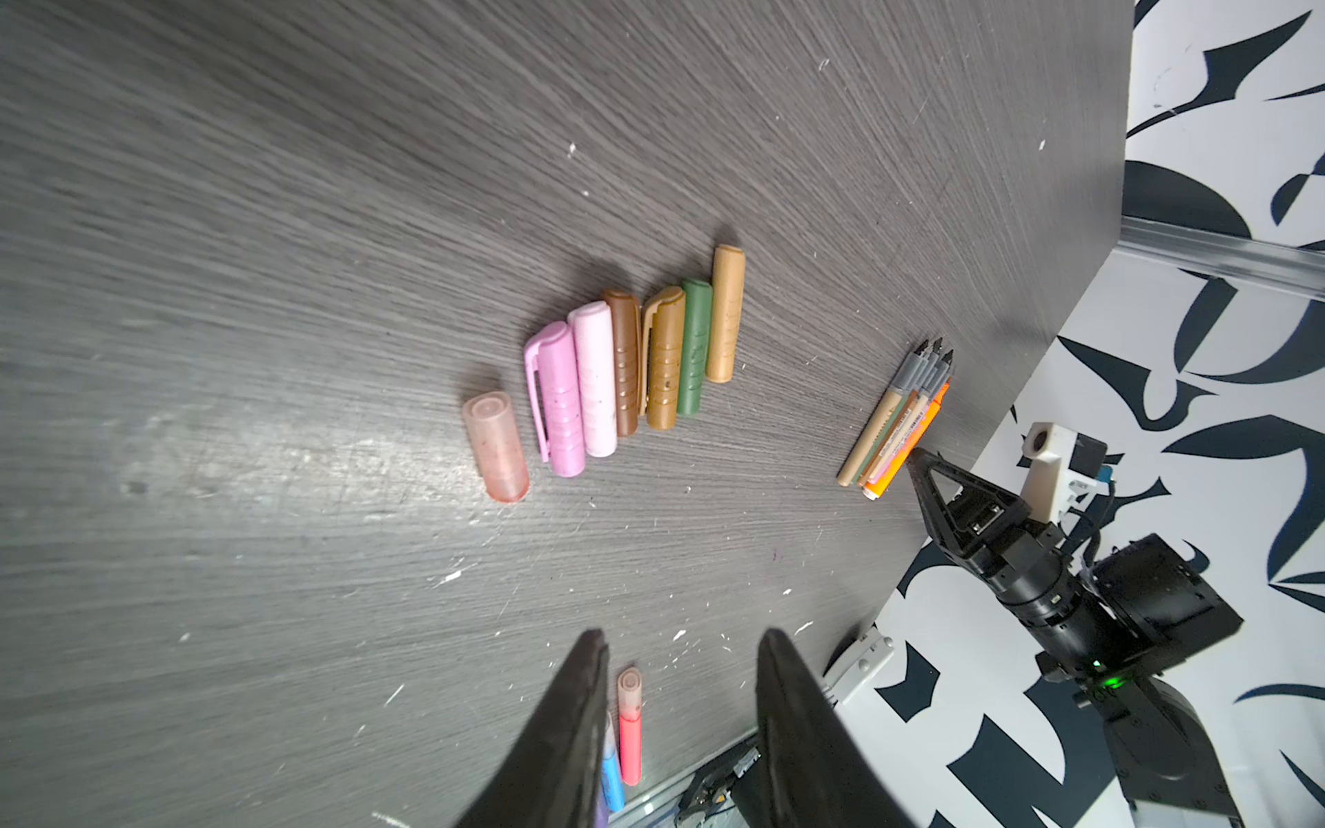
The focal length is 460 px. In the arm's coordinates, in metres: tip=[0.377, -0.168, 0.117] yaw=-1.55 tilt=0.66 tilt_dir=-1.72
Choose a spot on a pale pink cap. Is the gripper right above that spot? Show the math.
Pale pink cap: pixel (490, 415)
Spot straight below the gripper: (507, 435)
Error right in the image ≈ -0.004 m
Error up in the image ≈ 0.008 m
Image right, in the arm's axes = (cos(yaw), sin(yaw)) = (cos(-1.55), sin(-1.55)) = (0.021, -1.000)
Image up, in the arm's axes = (-sin(yaw), cos(yaw)) = (1.000, 0.021)
Move = error right × image right + error up × image up = -0.004 × (0.021, -1.000) + 0.008 × (1.000, 0.021) = (0.008, 0.004) m
Target = tip + move = (0.377, -0.168) + (0.008, 0.004) = (0.385, -0.164) m
Length of the move = √(0.008² + 0.004²) = 0.009 m
Lined up (within 0.02 m)? 0.009 < 0.02, so yes
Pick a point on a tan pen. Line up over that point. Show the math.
Tan pen: pixel (664, 312)
Spot straight below the gripper: (507, 435)
Error right in the image ≈ 0.067 m
Error up in the image ≈ 0.024 m
Image right, in the arm's axes = (cos(yaw), sin(yaw)) = (cos(-1.55), sin(-1.55)) = (0.021, -1.000)
Image up, in the arm's axes = (-sin(yaw), cos(yaw)) = (1.000, 0.021)
Move = error right × image right + error up × image up = 0.067 × (0.021, -1.000) + 0.024 × (1.000, 0.021) = (0.025, -0.066) m
Target = tip + move = (0.377, -0.168) + (0.025, -0.066) = (0.402, -0.234) m
Length of the move = √(0.025² + (-0.066)²) = 0.071 m
Lined up already (within 0.02 m)? 0.071 ≥ 0.02, so no
